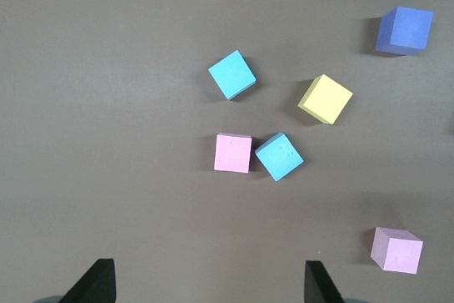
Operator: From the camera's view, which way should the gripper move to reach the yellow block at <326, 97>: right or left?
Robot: Right
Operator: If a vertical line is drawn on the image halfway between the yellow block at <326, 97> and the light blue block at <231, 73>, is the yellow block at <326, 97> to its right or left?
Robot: Right
